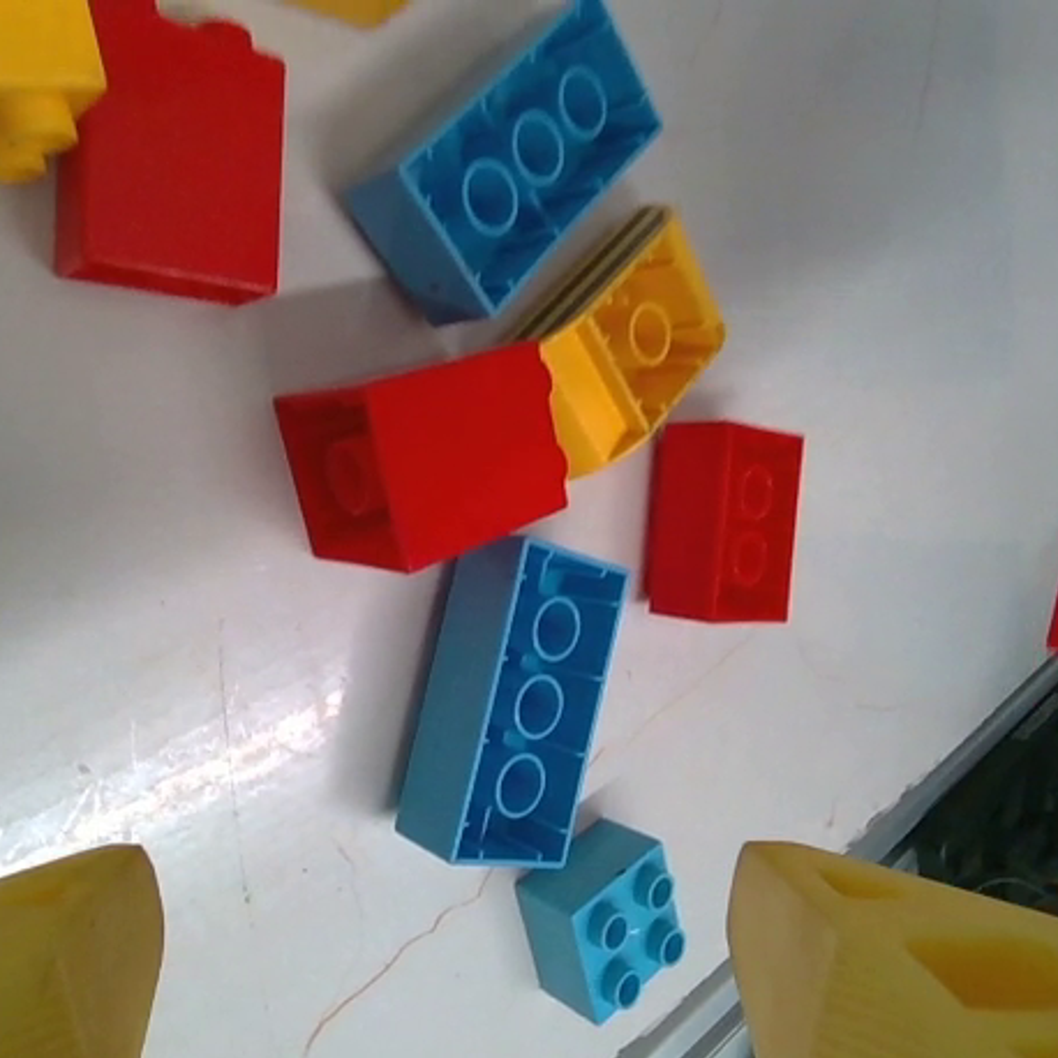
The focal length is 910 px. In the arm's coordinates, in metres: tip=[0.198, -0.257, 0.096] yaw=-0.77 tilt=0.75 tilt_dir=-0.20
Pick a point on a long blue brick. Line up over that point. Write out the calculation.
Long blue brick: pixel (511, 701)
Where the gripper would land: (155, 733)
Offset right in the image ≈ 0.063 m
Offset up in the image ≈ 0.000 m
Image right, in the arm's axes = (cos(yaw), sin(yaw)) = (cos(-0.77), sin(-0.77)) = (0.718, -0.696)
Image up, in the arm's axes = (-sin(yaw), cos(yaw)) = (0.696, 0.718)
Move = offset right * image right + offset up * image up = 0.063 * (0.718, -0.696) + 0.000 * (0.696, 0.718) = (0.045, -0.044) m
Goal = tip + move = (0.198, -0.257) + (0.045, -0.044) = (0.243, -0.301) m
Distance to move = sqrt(0.045^2 + (-0.044)^2) = 0.063 m
Lined up to begin with (within 0.02 m)? 0.063 >= 0.02, so no
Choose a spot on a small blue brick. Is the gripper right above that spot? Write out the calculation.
Small blue brick: pixel (606, 918)
Where the gripper would land: (155, 733)
Offset right in the image ≈ 0.092 m
Offset up in the image ≈ -0.054 m
Image right, in the arm's axes = (cos(yaw), sin(yaw)) = (cos(-0.77), sin(-0.77)) = (0.718, -0.696)
Image up, in the arm's axes = (-sin(yaw), cos(yaw)) = (0.696, 0.718)
Move = offset right * image right + offset up * image up = 0.092 * (0.718, -0.696) + (-0.054) * (0.696, 0.718) = (0.028, -0.103) m
Goal = tip + move = (0.198, -0.257) + (0.028, -0.103) = (0.226, -0.360) m
Distance to move = sqrt(0.028^2 + (-0.103)^2) = 0.107 m
Lined up (within 0.02 m)? 0.107 >= 0.02, so no
